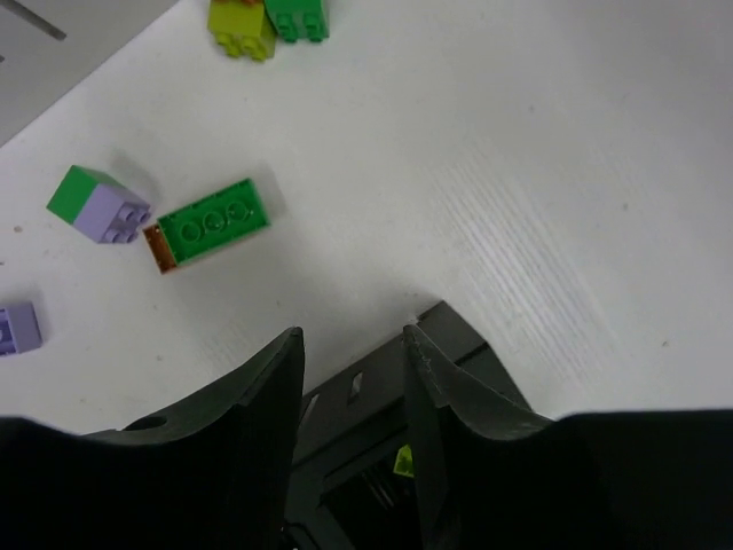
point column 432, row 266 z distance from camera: 29.2 centimeters
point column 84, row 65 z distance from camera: 28.8 centimeters
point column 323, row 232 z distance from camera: 29.4 centimeters
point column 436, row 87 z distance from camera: 28.4 centimeters
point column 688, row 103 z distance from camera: 27.9 centimeters
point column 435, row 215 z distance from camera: 29.0 centimeters
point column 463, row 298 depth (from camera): 29.3 centimeters
